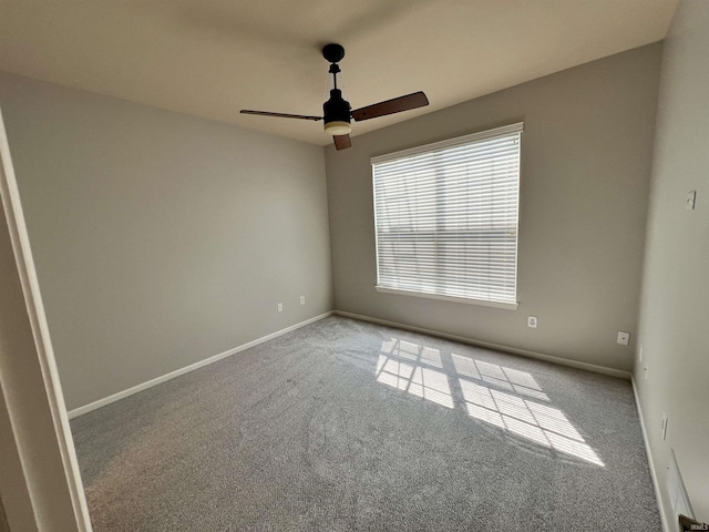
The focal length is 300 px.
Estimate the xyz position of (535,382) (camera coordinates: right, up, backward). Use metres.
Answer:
(1.53, -0.99, -2.49)

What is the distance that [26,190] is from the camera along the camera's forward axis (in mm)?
2096

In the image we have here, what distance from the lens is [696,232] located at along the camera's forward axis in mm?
1221

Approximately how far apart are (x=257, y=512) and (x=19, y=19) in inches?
114

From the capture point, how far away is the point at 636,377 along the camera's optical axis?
90.4 inches

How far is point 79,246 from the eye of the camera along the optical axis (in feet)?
7.66

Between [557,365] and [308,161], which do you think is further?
[308,161]

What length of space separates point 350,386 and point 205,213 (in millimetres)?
2253

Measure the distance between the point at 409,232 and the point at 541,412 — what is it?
7.26 feet

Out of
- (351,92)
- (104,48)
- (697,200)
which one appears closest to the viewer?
(697,200)

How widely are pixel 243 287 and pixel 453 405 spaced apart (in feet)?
8.21

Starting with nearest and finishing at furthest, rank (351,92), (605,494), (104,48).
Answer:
(605,494)
(104,48)
(351,92)

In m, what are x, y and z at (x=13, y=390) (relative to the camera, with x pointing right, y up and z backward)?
(-0.41, -0.15, -0.36)

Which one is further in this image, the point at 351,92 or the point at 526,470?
the point at 351,92

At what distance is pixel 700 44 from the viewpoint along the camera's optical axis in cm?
131

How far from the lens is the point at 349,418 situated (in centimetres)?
216

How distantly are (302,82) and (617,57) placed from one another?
7.85 ft

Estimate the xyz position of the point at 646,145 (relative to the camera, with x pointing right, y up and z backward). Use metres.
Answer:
(2.17, 0.89, -2.19)

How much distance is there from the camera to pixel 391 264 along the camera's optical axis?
12.7ft

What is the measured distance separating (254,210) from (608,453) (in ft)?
12.0

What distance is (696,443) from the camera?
1086 millimetres

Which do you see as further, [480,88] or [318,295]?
[318,295]

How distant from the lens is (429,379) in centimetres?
262
